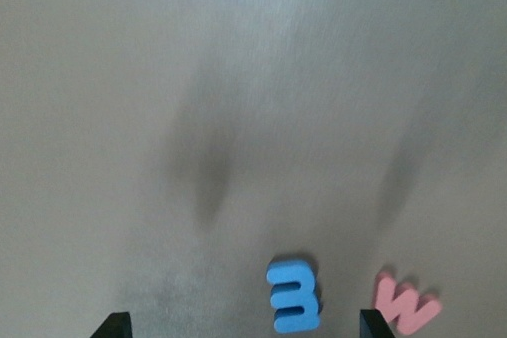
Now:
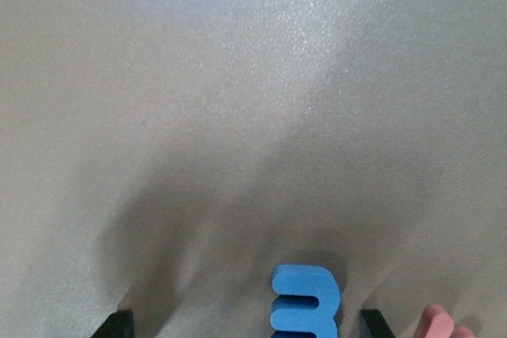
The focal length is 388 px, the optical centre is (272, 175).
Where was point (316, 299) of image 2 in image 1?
[299, 283]
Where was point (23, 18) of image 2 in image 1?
[68, 130]
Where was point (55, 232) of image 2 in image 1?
[114, 268]
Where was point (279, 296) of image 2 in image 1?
[274, 285]
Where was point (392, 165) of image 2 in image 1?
[334, 183]
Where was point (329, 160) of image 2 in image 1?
[290, 187]
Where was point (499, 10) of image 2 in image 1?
[386, 67]
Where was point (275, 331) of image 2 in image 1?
[276, 309]
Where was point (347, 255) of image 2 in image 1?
[315, 249]
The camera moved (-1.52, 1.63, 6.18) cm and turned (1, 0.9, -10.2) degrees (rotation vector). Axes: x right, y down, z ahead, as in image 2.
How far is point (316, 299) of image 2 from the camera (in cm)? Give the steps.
In image 1: (299, 283)
Lens distortion: small
Without the rotation = (299, 283) rotated by (-1, -0.9, 10.2) degrees = (273, 293)
Shift in x = 273 - 316 = -43 px
Pixels from centre = 273 - 272 = 1 px
Depth = (focal length * move right - pixels from centre * move ahead) / shift = (388 * (-1.52) - 1 * 6.18) / (-43) = (-589.76 - 6.18) / (-43) = -595.94 / (-43) = 13.9 cm
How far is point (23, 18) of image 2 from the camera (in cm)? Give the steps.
In image 1: (68, 130)
Lens distortion: small
Without the rotation = (68, 130) rotated by (-1, -0.9, 10.2) degrees = (71, 100)
Shift in y = 100 - 18 = 82 px
Pixels from centre = 100 - 175 = -75 px
Depth = (focal length * move down - pixels from centre * move ahead) / shift = (388 * 1.63 - (-75) * 6.18) / 82 = (632.44 - (-463.5)) / 82 = 1095.94 / 82 = 13.4 cm
